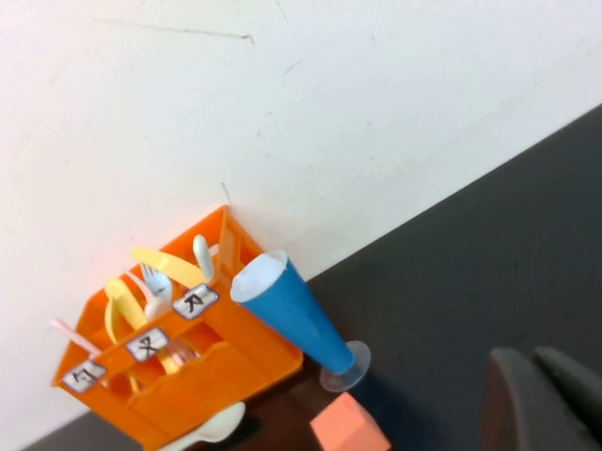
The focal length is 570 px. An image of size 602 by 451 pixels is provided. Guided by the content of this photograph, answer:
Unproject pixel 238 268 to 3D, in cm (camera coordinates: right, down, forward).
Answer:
(-5.8, 2.9, 54.7)

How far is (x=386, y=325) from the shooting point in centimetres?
52.5

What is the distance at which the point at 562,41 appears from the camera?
52.7 cm

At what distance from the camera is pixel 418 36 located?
1.706ft

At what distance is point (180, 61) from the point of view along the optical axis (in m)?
0.523

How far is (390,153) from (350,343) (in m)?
0.196

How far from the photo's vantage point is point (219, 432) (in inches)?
21.57

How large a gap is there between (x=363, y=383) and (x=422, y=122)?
0.851ft

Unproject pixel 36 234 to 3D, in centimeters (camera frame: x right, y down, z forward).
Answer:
(-28.2, -0.4, 61.7)

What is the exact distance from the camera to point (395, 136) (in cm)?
57.2

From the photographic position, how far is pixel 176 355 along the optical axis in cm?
53.5

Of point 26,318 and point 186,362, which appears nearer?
point 186,362

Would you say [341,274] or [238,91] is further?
[341,274]

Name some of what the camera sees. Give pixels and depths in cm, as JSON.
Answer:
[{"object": "holder", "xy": [207, 376], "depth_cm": 54.9}]

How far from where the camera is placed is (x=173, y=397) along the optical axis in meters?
0.558

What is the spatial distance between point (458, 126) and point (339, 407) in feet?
0.991

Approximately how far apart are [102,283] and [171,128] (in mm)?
213
